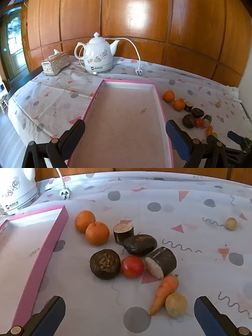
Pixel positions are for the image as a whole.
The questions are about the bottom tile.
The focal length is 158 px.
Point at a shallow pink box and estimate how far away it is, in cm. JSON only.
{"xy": [51, 243], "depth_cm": 24.1}
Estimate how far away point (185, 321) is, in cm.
15.6
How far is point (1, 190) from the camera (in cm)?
35.2
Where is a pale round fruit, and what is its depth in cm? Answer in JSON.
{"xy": [176, 305], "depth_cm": 15.3}
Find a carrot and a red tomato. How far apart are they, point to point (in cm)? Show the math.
Carrot: pixel (165, 293), depth: about 17.2 cm
Red tomato: pixel (132, 266), depth: about 19.8 cm
Difference in the image plane: about 4.7 cm
Depth difference = 19.8 - 17.2 = 2.6 cm
Total distance = sqrt(difference in the image plane^2 + depth difference^2) = sqrt(4.7^2 + 2.6^2) = 5.4 cm
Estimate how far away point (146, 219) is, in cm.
30.8
